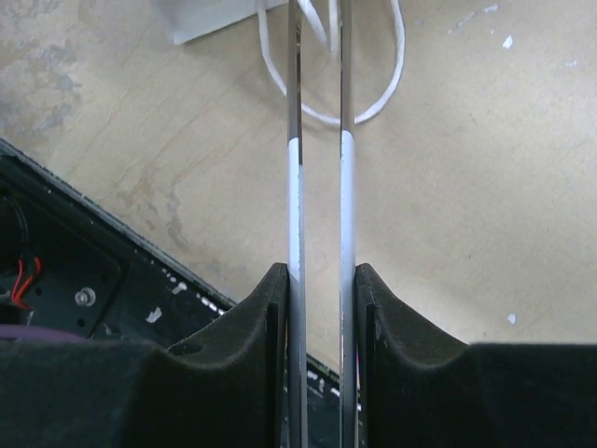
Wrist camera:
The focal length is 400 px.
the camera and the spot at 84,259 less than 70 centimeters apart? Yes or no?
yes
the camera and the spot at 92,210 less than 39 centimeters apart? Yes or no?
yes
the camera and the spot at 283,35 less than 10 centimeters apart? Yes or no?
no
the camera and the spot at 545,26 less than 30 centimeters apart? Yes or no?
yes
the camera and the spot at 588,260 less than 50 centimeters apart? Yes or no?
yes
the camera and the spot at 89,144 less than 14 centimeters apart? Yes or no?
no
